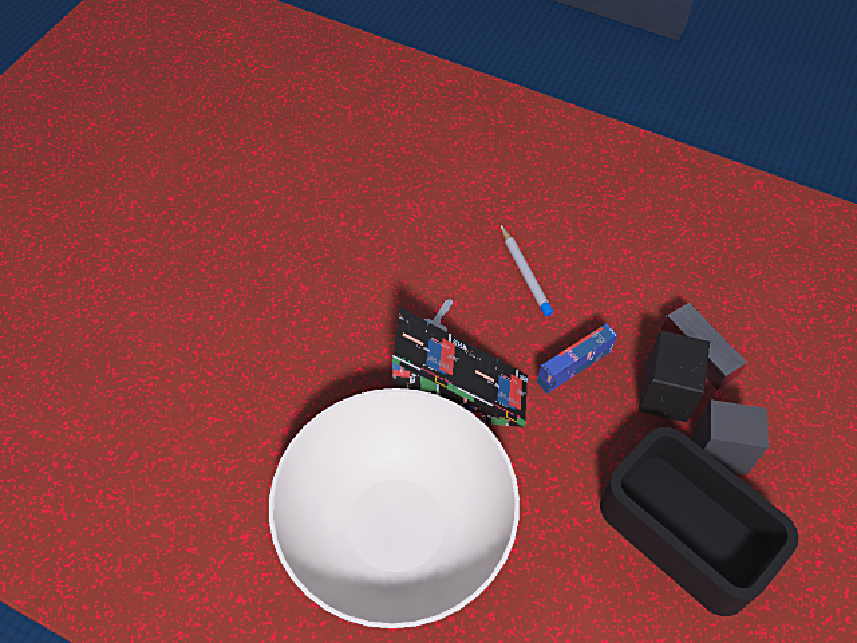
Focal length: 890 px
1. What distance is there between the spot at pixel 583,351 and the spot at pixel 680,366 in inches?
3.0 in
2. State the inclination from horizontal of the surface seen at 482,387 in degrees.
40 deg
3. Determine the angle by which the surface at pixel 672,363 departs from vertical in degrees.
90 deg
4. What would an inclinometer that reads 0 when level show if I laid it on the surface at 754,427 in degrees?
0 deg
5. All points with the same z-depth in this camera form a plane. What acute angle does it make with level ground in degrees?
32 deg
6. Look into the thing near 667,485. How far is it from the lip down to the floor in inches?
1.5 in
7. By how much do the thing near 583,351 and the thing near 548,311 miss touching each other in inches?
1.7 in
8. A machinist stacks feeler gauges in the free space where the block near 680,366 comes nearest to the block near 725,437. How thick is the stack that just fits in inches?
0.3 in
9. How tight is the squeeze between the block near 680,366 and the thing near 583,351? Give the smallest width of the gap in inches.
1.2 in
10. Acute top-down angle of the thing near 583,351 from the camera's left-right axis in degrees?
35 deg
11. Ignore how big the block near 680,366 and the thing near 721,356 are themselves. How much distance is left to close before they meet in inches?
0.2 in
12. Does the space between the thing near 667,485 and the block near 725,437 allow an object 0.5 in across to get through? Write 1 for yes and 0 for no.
0
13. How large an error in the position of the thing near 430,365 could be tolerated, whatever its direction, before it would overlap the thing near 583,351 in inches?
0.3 in
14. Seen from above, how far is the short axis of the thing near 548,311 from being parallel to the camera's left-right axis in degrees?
22 deg
